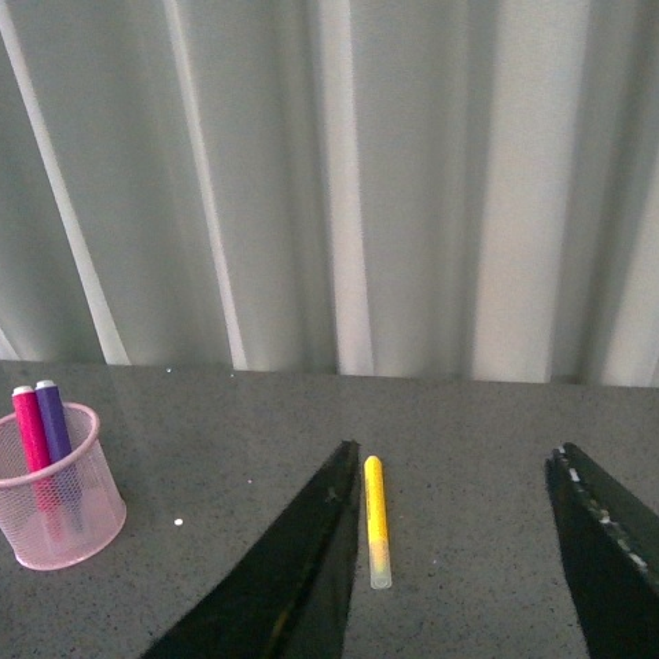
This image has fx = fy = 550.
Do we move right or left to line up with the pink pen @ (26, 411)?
left
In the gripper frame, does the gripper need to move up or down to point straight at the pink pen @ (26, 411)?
down
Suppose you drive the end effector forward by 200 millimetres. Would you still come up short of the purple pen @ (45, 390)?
yes
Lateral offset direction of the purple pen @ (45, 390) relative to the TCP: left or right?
left
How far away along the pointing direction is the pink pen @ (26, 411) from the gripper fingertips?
24.6 centimetres
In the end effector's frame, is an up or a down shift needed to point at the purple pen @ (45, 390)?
down
